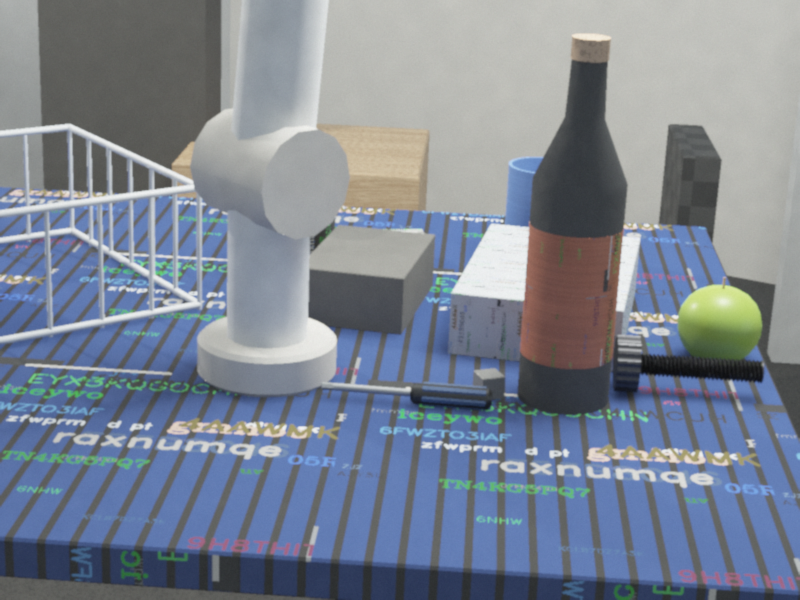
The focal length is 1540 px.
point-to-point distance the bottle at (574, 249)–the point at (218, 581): 0.39 meters
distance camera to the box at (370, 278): 1.41 meters
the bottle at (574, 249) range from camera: 1.21 meters
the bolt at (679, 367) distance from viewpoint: 1.30 meters
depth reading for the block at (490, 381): 1.27 meters
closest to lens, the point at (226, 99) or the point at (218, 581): The point at (218, 581)
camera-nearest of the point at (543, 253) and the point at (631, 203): The point at (543, 253)
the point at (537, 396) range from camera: 1.26 meters
